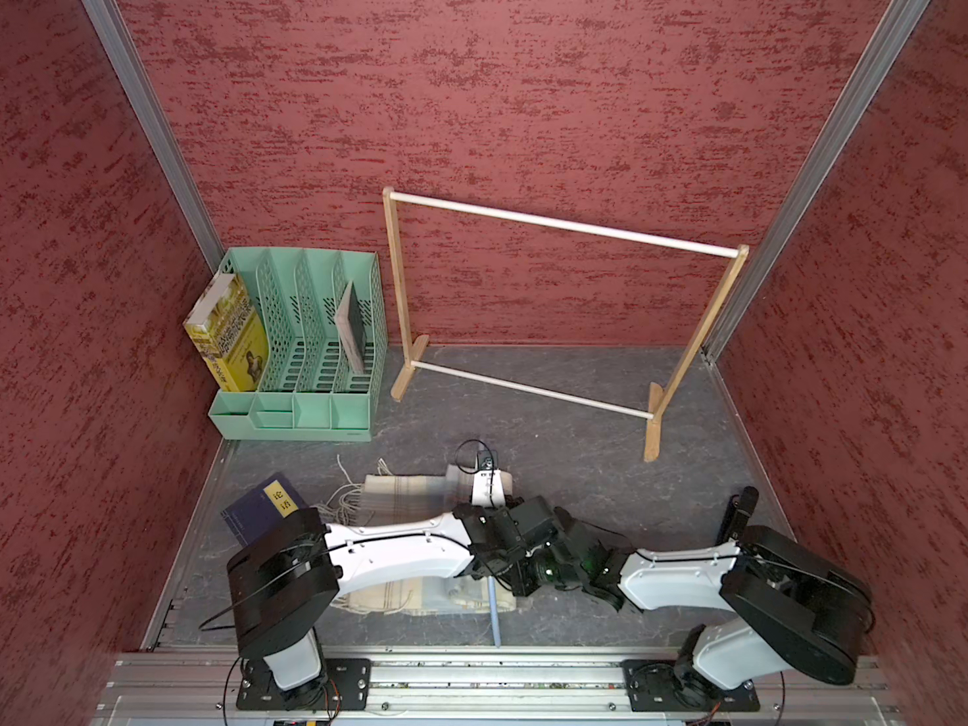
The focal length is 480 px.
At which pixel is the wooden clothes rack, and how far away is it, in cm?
(414, 346), 122.5 cm
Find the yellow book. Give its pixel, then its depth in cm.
(225, 326), 95.7 cm
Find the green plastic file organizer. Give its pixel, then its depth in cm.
(302, 396), 104.6 cm
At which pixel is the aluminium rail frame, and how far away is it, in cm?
(472, 720), 73.3 cm
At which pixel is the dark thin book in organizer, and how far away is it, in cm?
(348, 320), 103.1 cm
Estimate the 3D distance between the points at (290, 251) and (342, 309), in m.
0.176
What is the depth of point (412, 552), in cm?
51.6
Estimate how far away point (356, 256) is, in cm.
105.0
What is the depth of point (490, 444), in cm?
104.0
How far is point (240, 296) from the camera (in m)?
1.005
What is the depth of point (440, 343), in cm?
127.1
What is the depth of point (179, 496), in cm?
94.7
